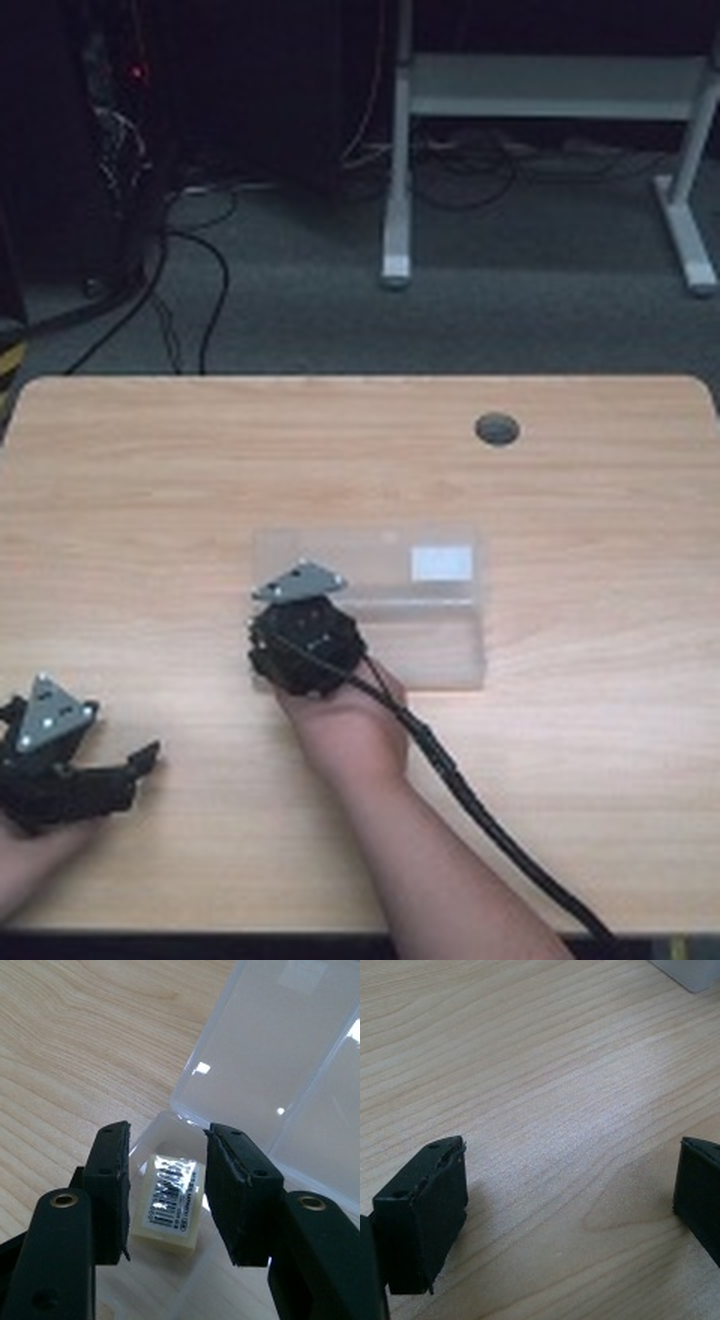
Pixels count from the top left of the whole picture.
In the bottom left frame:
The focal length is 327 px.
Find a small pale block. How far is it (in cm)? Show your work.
Location: (170, 1203)
Endpoints: (162, 1243), (177, 1159)
Size in pixels = sqrt((177 - 162)**2 + (1243 - 1159)**2) = 85 px
Physical size ~ 2.5 cm
Distance from the camera = focal length * physical size / size in pixels = 327 * 2.5 / 85 = 9.6 cm
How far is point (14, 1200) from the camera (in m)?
0.131
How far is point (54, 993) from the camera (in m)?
0.201
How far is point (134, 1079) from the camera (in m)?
0.164
